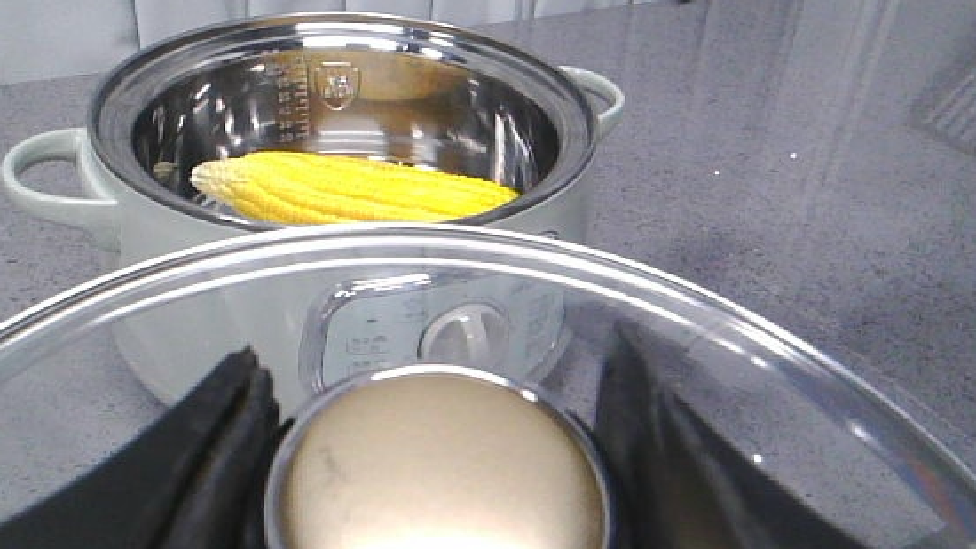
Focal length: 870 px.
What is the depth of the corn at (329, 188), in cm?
45.7
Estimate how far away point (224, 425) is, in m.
0.097
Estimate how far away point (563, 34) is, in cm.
90.2
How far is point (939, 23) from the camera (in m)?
1.015
